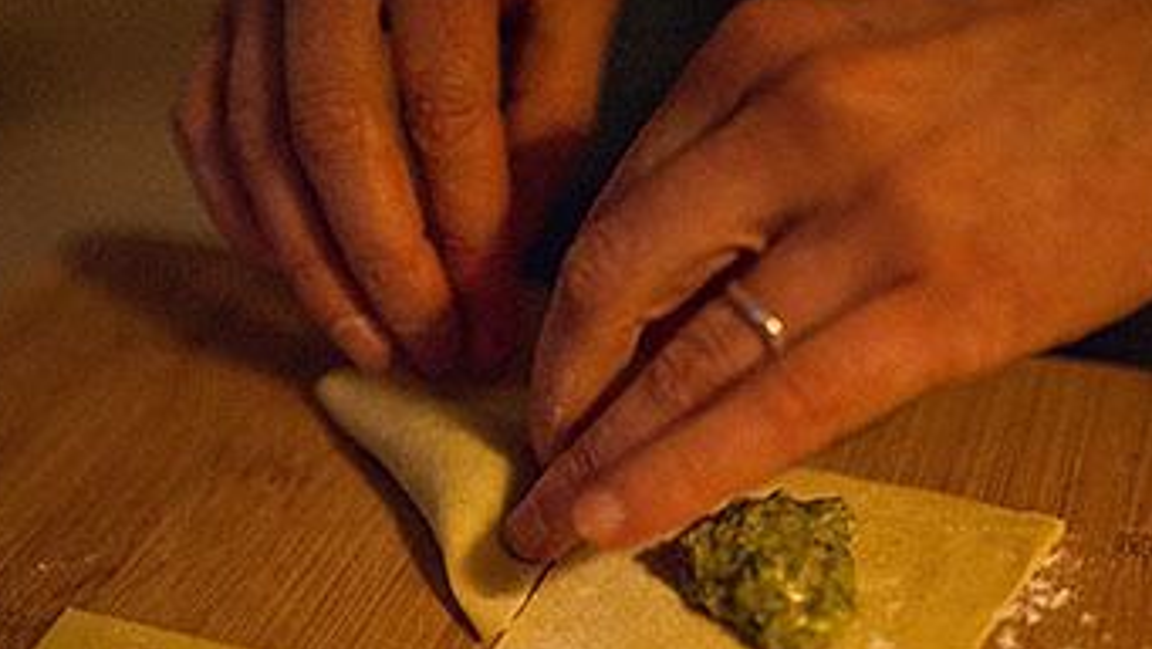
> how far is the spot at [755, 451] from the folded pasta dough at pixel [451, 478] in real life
About 0.057 m.
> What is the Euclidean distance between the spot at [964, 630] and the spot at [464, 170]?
About 0.102 m.
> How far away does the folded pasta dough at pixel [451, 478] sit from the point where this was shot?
About 0.353 m.
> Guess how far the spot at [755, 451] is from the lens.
About 0.313 m.
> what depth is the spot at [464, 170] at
About 0.361 m.
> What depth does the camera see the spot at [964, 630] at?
About 0.331 m.
